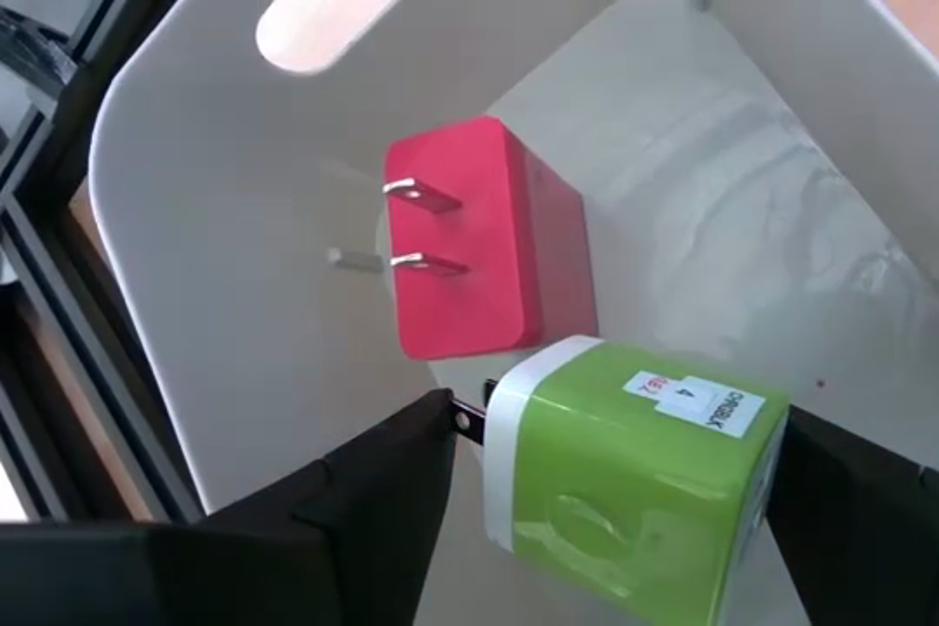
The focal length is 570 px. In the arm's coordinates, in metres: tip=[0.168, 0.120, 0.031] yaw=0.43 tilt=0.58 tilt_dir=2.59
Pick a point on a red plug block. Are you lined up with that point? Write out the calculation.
Red plug block: at (465, 239)
Going straight down, the gripper lands at: (599, 417)
Error right in the image ≈ -0.024 m
Error up in the image ≈ 0.034 m
Image right, in the arm's axes = (cos(yaw), sin(yaw)) = (cos(0.43), sin(0.43)) = (0.909, 0.417)
Image up, in the arm's axes = (-sin(yaw), cos(yaw)) = (-0.417, 0.909)
Move = error right · image right + error up · image up = -0.024 · (0.909, 0.417) + 0.034 · (-0.417, 0.909) = (-0.036, 0.021) m
Goal = tip + move = (0.168, 0.120) + (-0.036, 0.021) = (0.132, 0.141) m
Length of the move = √((-0.036)² + 0.021²) = 0.042 m
Lined up (within 0.02 m)? 0.042 ≥ 0.02, so no
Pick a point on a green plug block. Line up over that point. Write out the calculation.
Green plug block: at (628, 456)
Going straight down, the gripper lands at: (599, 417)
Error right in the image ≈ 0.013 m
Error up in the image ≈ -0.004 m
Image right, in the arm's axes = (cos(yaw), sin(yaw)) = (cos(0.43), sin(0.43)) = (0.909, 0.417)
Image up, in the arm's axes = (-sin(yaw), cos(yaw)) = (-0.417, 0.909)
Move = error right · image right + error up · image up = 0.013 · (0.909, 0.417) + (-0.004) · (-0.417, 0.909) = (0.013, 0.002) m
Goal = tip + move = (0.168, 0.120) + (0.013, 0.002) = (0.181, 0.122) m
Length of the move = √(0.013² + 0.002²) = 0.013 m
Lined up to begin with (within 0.02 m)? 0.013 < 0.02, so yes
